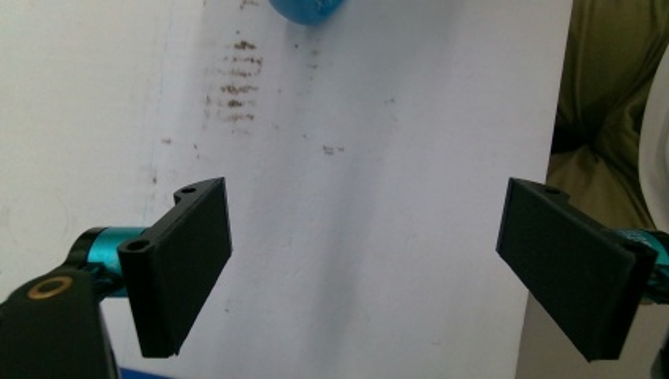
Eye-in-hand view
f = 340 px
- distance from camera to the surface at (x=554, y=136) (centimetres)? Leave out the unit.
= 46.6
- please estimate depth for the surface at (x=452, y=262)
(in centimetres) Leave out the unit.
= 25.7
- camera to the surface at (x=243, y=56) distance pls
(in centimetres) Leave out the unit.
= 26.3
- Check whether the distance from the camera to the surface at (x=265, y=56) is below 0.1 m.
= no
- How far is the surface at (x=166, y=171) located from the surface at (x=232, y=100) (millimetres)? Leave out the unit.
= 76
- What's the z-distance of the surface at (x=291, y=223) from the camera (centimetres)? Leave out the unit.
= 26.2
